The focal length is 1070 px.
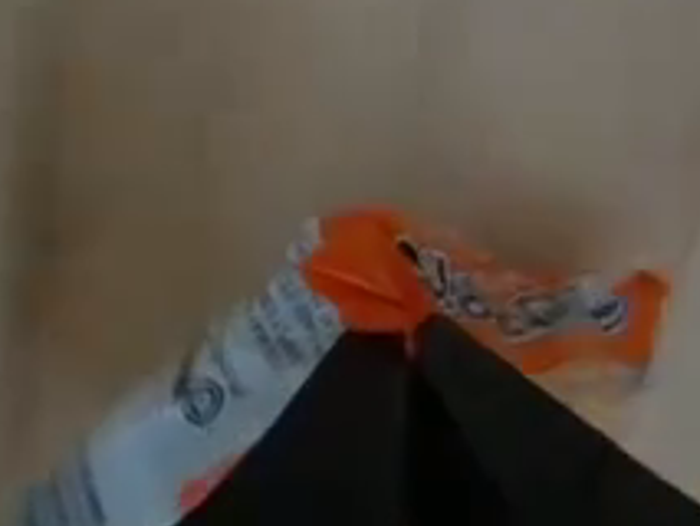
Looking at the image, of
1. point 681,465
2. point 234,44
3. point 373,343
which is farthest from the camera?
point 681,465

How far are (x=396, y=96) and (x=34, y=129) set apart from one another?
0.204 feet

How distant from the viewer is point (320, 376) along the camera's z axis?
90mm

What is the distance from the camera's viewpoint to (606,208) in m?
0.21

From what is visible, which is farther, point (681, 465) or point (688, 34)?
point (681, 465)

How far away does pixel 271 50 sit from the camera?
0.18 metres

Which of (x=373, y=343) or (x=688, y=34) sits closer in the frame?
(x=373, y=343)

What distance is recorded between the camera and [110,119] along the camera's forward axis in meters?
0.18

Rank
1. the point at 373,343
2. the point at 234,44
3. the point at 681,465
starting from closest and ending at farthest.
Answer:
the point at 373,343
the point at 234,44
the point at 681,465

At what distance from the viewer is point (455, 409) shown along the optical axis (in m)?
0.08

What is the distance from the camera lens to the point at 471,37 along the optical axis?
0.18 meters

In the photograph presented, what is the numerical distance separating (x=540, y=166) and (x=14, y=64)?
0.315ft

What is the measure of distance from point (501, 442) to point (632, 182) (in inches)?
5.48

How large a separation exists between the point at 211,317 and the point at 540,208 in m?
0.07

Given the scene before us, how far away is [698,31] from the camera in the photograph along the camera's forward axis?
0.19 m

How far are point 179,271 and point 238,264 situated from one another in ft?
0.04

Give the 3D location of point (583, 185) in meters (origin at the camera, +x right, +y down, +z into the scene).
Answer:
(0.044, -0.015, 0.204)

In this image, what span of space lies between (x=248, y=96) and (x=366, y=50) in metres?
0.02

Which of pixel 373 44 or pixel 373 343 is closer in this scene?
pixel 373 343

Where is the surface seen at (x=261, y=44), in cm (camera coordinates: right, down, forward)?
(-1.5, -3.7, 17.7)

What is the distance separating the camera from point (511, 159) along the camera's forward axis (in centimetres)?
19.8

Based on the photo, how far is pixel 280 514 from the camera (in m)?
0.07

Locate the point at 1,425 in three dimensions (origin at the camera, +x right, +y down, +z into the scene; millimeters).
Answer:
(-66, 31, 202)
